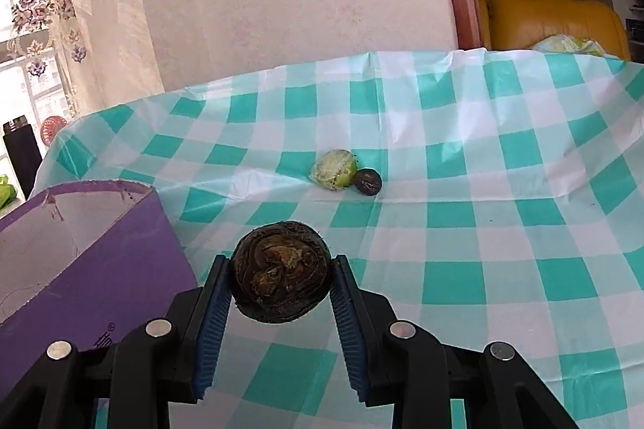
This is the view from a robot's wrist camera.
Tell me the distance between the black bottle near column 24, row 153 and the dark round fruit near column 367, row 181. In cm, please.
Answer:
58.9 centimeters
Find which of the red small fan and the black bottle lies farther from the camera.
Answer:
the red small fan
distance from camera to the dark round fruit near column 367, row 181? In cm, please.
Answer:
42.8 centimeters
